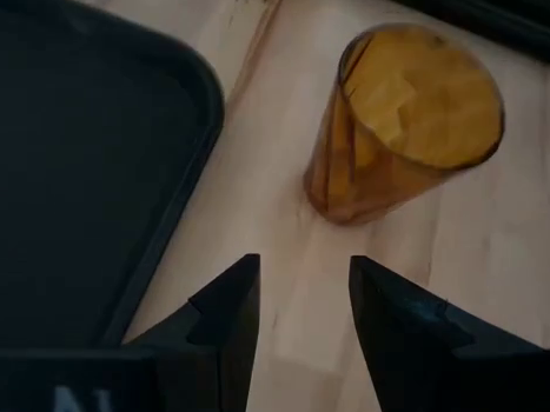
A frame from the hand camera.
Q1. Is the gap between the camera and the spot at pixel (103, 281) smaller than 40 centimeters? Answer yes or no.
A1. Yes

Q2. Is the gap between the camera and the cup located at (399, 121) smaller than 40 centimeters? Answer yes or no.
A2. Yes

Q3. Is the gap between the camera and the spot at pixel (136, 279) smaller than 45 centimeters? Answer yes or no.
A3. Yes

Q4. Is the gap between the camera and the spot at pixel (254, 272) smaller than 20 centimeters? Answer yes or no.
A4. Yes

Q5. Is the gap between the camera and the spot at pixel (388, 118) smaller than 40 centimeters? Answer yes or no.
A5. Yes

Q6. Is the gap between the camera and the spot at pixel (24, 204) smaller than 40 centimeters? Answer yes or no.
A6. Yes

